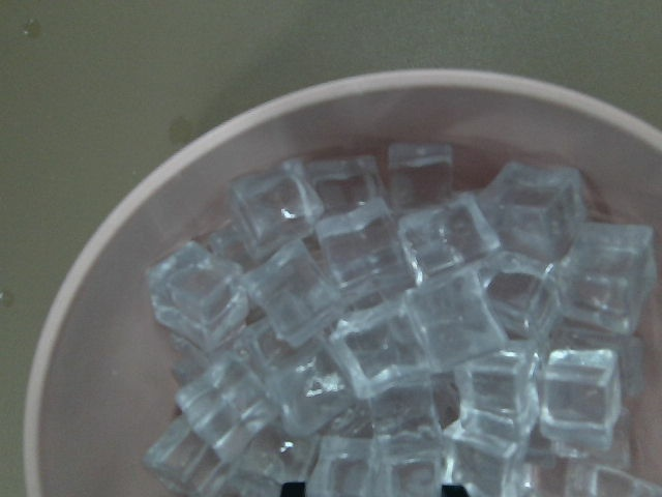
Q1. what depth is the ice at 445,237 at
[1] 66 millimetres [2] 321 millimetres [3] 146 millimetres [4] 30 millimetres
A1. [3] 146 millimetres

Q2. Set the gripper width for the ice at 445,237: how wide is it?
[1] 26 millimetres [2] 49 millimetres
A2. [1] 26 millimetres

